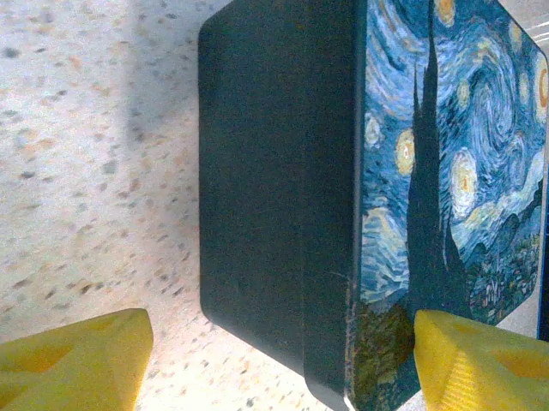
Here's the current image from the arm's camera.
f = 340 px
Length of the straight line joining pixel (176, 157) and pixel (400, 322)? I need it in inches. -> 3.6 in.
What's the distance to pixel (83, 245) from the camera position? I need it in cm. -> 10.4 cm.
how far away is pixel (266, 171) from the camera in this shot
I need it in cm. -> 9.7 cm.
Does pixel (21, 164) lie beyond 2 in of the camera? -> Yes.
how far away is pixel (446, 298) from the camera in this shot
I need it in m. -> 0.106 m.
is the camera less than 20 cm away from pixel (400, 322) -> Yes.
